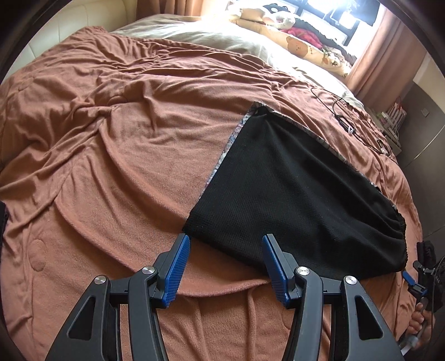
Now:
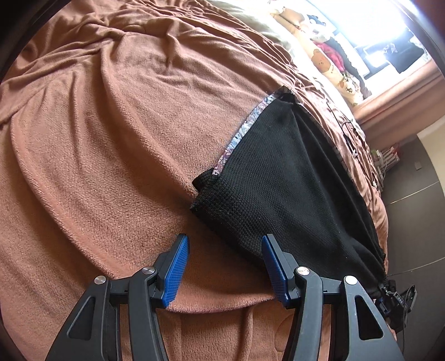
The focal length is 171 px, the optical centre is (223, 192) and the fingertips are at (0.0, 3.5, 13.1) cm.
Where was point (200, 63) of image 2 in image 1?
[177, 115]
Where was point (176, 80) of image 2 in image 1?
[164, 139]
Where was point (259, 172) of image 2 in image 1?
[235, 189]
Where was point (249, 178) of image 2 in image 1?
[225, 197]
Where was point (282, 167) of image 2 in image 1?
[256, 178]
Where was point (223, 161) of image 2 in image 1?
[203, 190]
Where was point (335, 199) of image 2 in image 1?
[328, 186]
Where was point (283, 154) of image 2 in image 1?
[258, 166]
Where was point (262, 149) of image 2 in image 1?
[238, 168]
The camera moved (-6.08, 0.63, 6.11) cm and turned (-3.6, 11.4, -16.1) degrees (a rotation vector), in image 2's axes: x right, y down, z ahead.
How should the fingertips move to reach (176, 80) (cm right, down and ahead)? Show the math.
Same point in image 1: (164, 139)
Lens distortion: too large to triangulate
Depth ≈ 18.1 cm
Right of the camera ≈ -6.1 cm
Down from the camera ≈ -14.5 cm
Offset = (right, down, depth) - fingertips = (-6.1, -14.5, 18.1) - (0.0, 3.5, 13.1) = (-6.1, -18.0, 5.0) cm
Would the fingertips close on that exact spot? no
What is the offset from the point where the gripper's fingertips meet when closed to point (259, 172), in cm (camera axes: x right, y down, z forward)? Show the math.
Same point in image 1: (235, 189)
Lens distortion: small
With the camera's turn undone = (235, 189) rotated by (3.6, -11.4, 16.1) degrees = (203, 177)
Shift in x = 203 - 259 = -56 px
Pixels from centre = 203 - 223 = -20 px
Depth = (focal length × move right - pixels from centre × move ahead) / shift = (171 × (-6.08) - (-20) × 6.11) / (-56) = (-1039.68 - (-122.2)) / (-56) = -917.48 / (-56) = 16.4 cm
Right of the camera = (x - centre x) × depth / focal length = (259 - 223) × 16.4 / 171 = 3.5 cm
Down from the camera = (y - centre y) × depth / focal length = (172 - 192) × 16.4 / 171 = -1.9 cm
Offset = (right, down, depth) - fingertips = (3.5, -1.9, 16.4) - (0.0, 3.5, 13.1) = (3.5, -5.4, 3.3) cm
Would the fingertips close on that exact spot? no
